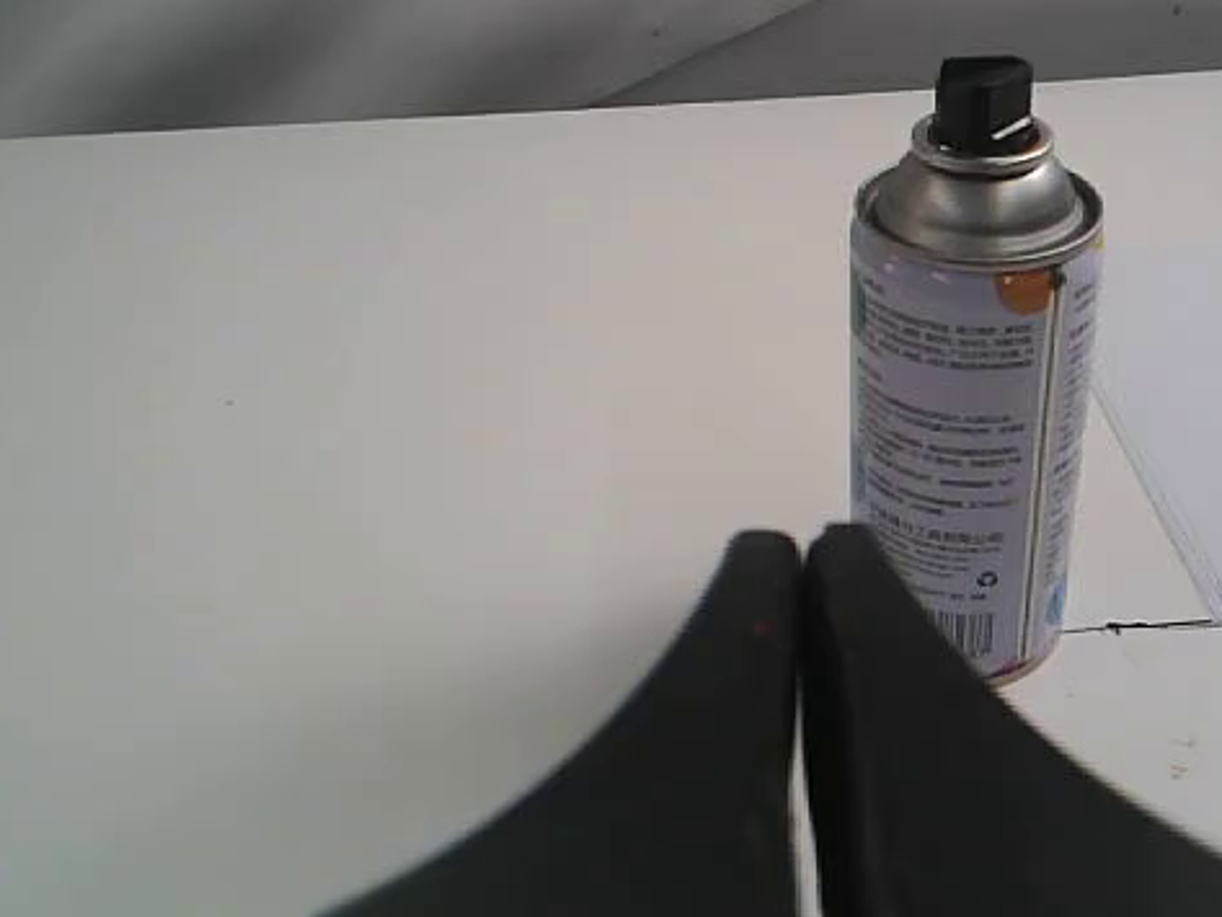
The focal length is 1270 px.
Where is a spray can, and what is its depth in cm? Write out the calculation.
Position in the image: (977, 233)
Edge pixels: (854, 359), (1091, 372)
Size in the image = √((1091 − 854)² + (372 − 359)²) = 237 px
True size ≈ 5.6 cm
Depth = focal length × true size / size in the image = 1270 × 5.6 / 237 = 30.0 cm
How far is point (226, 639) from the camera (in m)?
0.372
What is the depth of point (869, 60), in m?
0.764
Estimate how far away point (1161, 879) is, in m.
0.065
